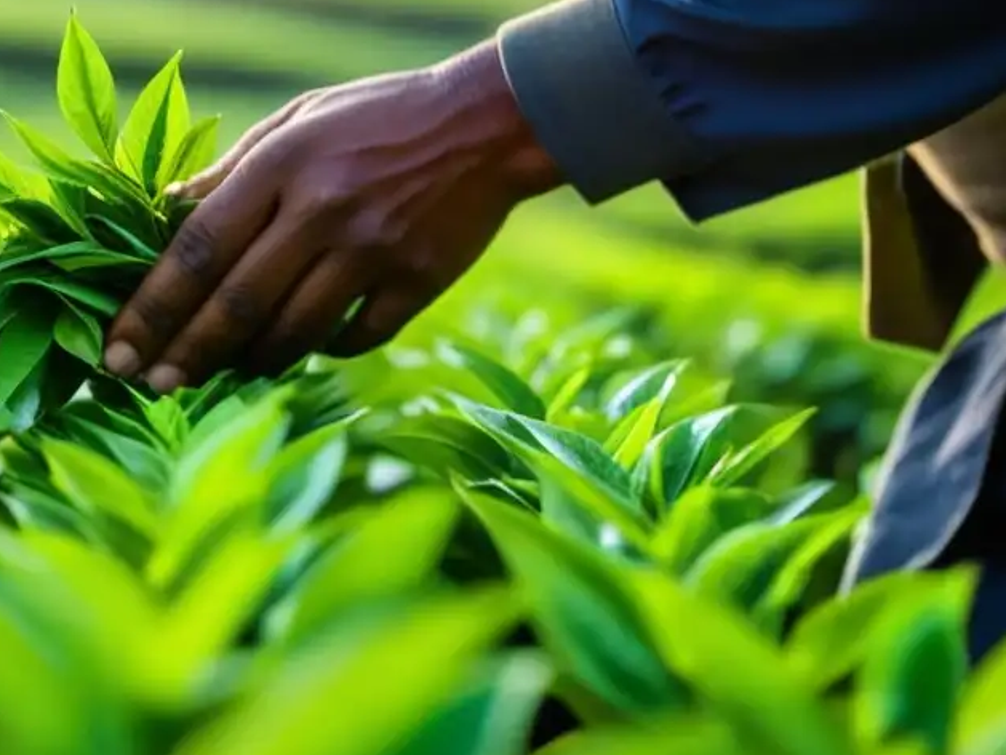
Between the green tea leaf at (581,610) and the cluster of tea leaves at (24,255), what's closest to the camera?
The green tea leaf
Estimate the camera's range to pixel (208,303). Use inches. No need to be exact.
40 inches
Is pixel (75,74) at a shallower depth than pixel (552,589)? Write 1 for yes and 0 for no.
0
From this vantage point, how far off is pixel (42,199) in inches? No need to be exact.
41 inches
